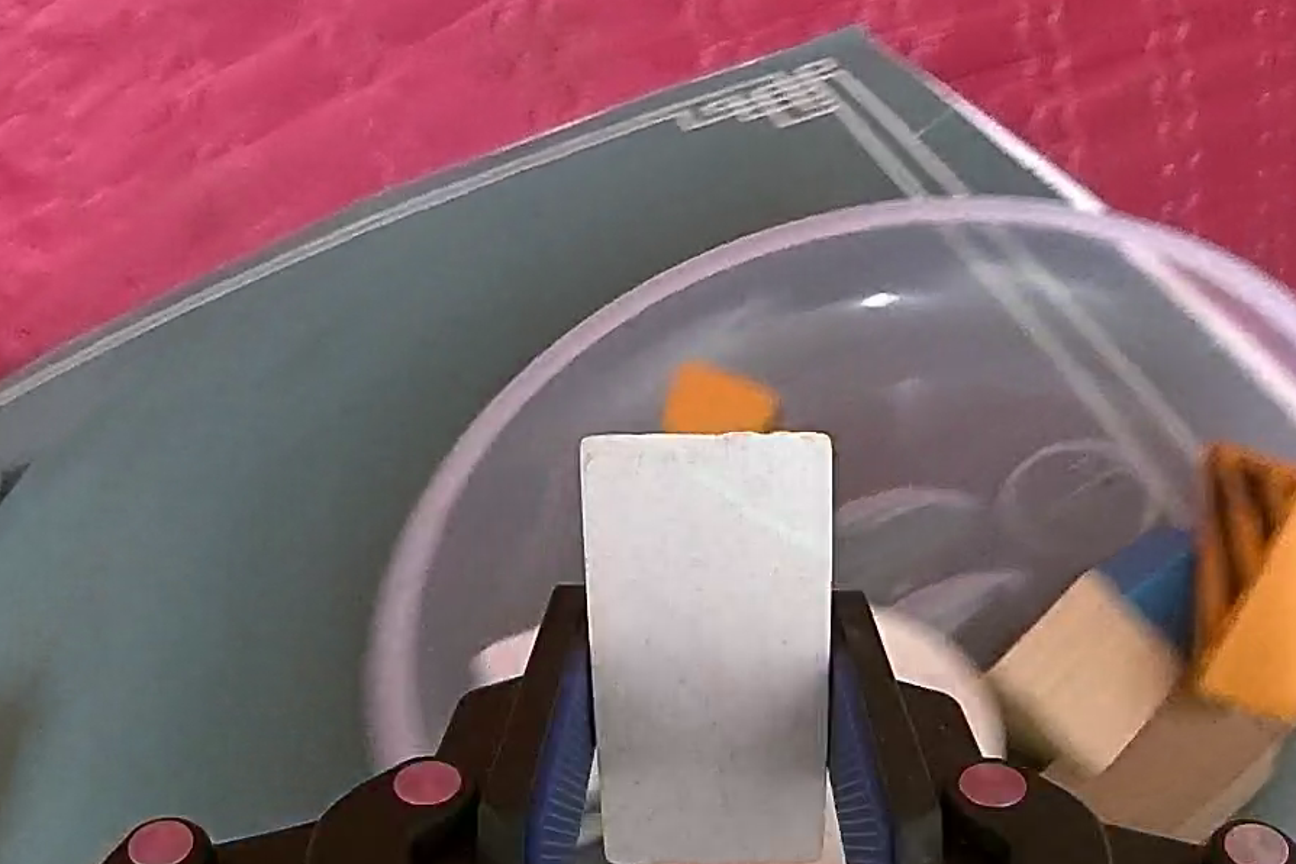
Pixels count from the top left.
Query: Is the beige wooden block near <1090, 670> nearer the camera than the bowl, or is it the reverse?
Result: beige wooden block
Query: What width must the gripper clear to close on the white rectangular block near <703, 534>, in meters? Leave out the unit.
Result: 0.028
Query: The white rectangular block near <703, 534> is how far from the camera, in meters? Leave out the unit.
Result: 0.104
